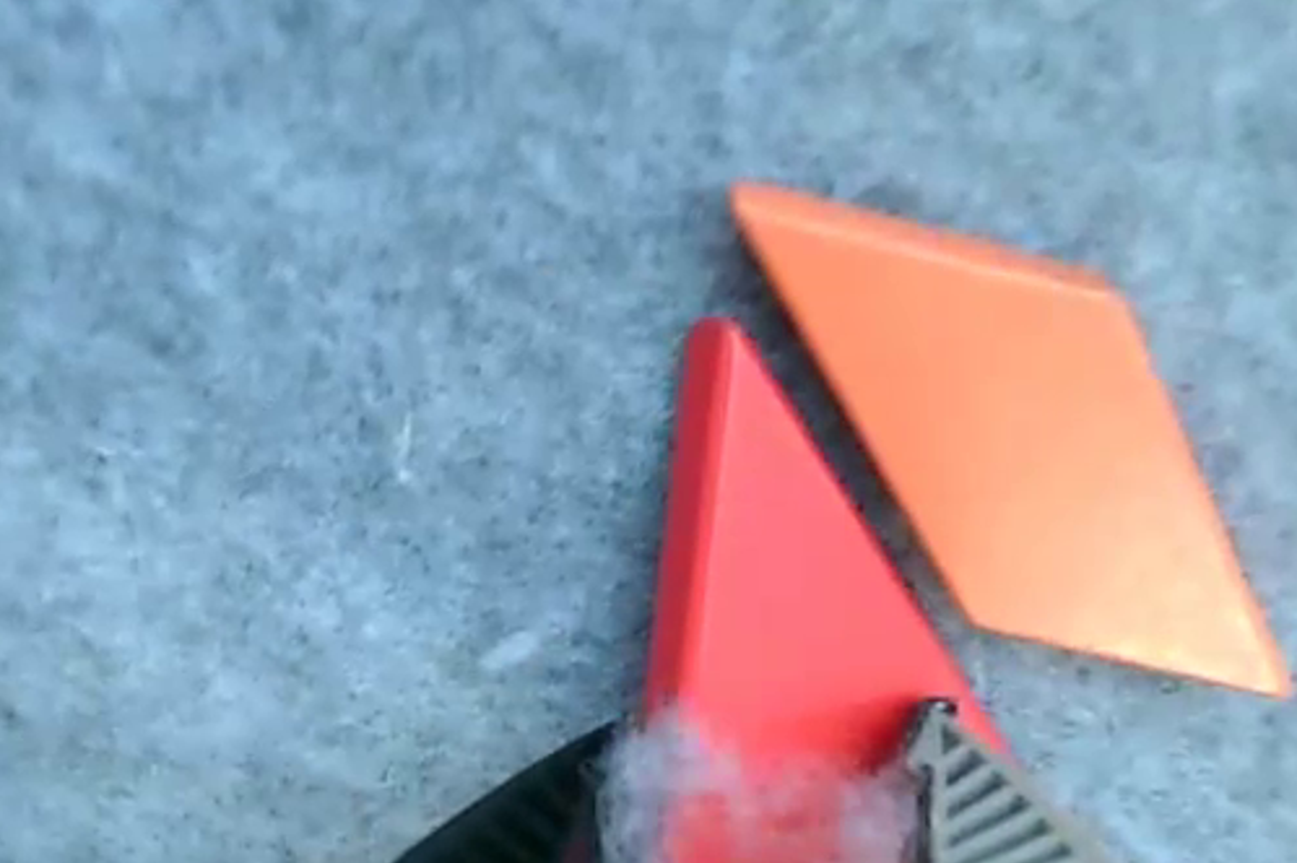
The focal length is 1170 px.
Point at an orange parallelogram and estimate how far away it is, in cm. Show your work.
Position in the image: (1004, 443)
Endpoints: (900, 503), (1150, 359)
Apparent span = √((1150 - 900)² + (503 - 359)²) = 289 px
Real span ≈ 2.5 cm
Distance = focal length × real span / apparent span = 1170 × 2.5 / 289 = 10.1 cm
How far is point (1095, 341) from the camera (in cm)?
10.1
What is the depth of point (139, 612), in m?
0.12
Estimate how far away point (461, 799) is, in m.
0.13
